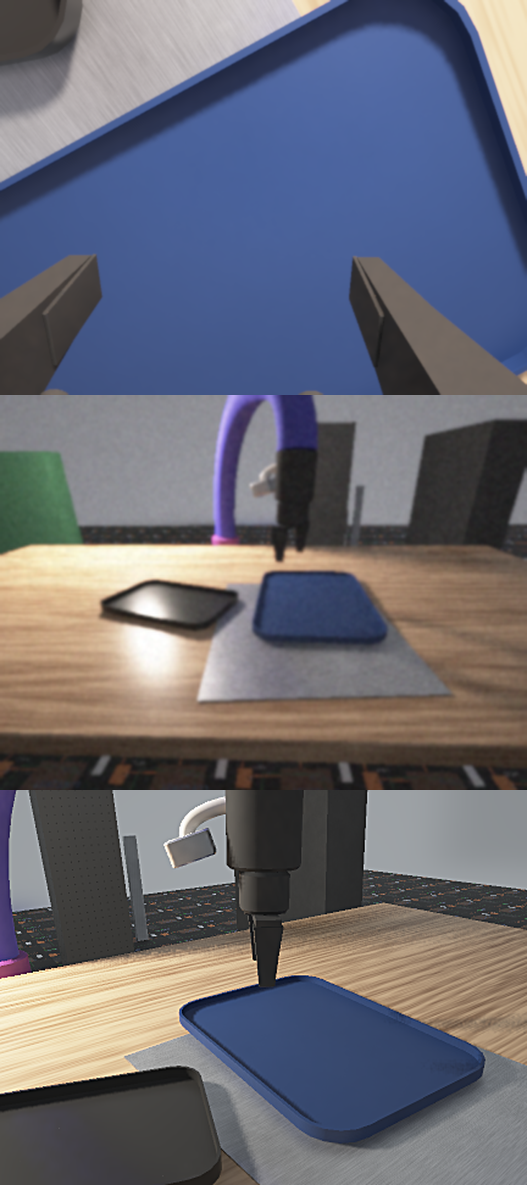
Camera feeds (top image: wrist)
Can you tell if the spot at pixel (247, 119) is more than 100 mm away from the camera? Answer yes or no.
Answer: Yes
Give the depth of the spot at pixel (131, 1) relative to the camera.
Answer: 166 mm
How far is the tray @ (285, 209) to the spot at pixel (393, 79)?
Answer: 74 mm
Depth reading at the tray @ (285, 209)?
Answer: 188 mm
Let me know whether the spot at pixel (284, 210) is farther from the camera than 410 mm. Answer yes or no.
Answer: No
What's the depth to the spot at pixel (393, 79)?
Answer: 171 mm
Find the distance between the spot at pixel (174, 178) and the camera.
Answer: 184 mm
